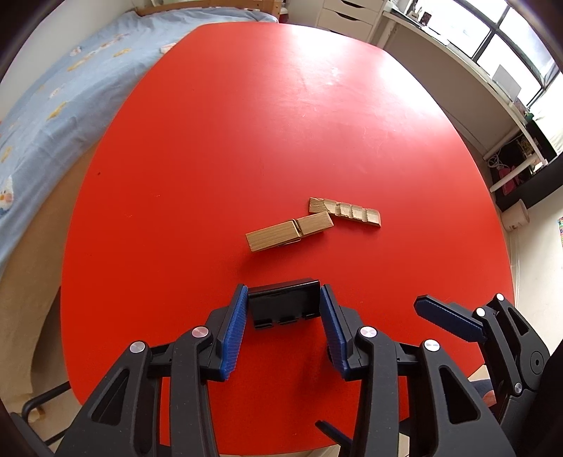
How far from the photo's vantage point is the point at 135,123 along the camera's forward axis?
0.162m

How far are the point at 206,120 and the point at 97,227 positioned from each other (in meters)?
0.135

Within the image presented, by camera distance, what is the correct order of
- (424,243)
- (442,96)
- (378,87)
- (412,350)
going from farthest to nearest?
(442,96) > (378,87) > (424,243) > (412,350)

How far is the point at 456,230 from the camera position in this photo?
0.181m

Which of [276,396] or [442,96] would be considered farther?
[442,96]

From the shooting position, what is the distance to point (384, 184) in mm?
180

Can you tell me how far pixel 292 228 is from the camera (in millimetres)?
138

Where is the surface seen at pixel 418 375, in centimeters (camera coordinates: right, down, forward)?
(5.1, 5.2, 5.8)

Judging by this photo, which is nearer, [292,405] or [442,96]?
[292,405]

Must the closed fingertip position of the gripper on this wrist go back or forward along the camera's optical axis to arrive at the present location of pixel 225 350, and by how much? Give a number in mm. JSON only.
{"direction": "back", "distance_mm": 59}

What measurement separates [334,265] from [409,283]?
0.222 ft

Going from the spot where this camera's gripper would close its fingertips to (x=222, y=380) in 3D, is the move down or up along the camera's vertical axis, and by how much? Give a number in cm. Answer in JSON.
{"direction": "down", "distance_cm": 1.7}

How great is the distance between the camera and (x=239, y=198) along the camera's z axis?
15.0cm

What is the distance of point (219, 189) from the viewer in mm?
150

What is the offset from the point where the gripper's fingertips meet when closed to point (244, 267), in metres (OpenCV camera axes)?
(-0.025, -0.017, 0.003)

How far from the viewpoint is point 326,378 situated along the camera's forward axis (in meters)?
0.116

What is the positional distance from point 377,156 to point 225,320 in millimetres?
199

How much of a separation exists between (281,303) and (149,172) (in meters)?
0.144

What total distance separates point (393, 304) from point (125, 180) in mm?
233

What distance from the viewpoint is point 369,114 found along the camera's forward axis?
0.724 ft

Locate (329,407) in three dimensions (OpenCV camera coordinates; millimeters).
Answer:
(29, 111, 108)

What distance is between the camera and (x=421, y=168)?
202mm

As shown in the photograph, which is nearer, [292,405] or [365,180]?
[292,405]

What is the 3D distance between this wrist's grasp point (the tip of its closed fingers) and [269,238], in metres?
0.036

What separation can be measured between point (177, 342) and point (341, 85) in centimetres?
32.7

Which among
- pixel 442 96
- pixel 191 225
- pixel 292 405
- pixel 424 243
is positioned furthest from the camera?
pixel 442 96

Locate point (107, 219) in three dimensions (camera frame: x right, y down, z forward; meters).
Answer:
(-0.137, -0.014, 0.126)
